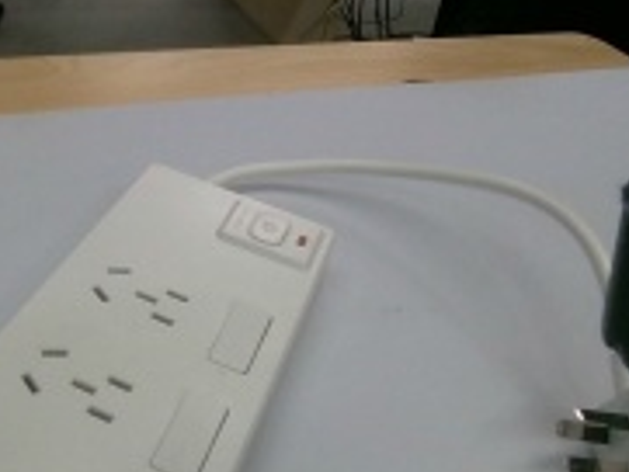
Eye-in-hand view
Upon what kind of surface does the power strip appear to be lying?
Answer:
It is lying on a pale grey or bluish tabletop with a wood-coloured edge.
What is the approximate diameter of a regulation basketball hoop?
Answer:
A regulation basketball hoop has an inner diameter of about 45 centimetres, or 18 inches.
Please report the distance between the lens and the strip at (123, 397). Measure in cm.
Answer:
approx. 22.6 cm
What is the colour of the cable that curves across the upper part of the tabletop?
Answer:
White or off-white
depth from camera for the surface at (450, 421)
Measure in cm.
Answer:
approx. 28.8 cm
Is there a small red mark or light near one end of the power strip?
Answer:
Yes
